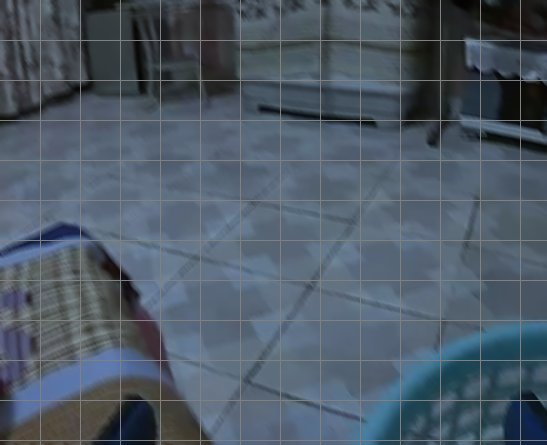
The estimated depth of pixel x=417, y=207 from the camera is 1.38 meters.
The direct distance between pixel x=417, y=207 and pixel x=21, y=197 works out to 1.32 meters.
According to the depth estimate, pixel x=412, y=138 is 1.84 meters from the camera.
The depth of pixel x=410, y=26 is 1.70 meters.
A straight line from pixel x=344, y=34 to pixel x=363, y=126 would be 0.38 meters long.
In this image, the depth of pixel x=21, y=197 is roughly 1.60 meters.
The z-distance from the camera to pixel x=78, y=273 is 0.34 meters.
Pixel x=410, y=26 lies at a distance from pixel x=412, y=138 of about 0.43 meters.
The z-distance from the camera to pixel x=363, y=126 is 1.97 meters.
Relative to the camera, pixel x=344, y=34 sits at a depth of 1.80 meters.
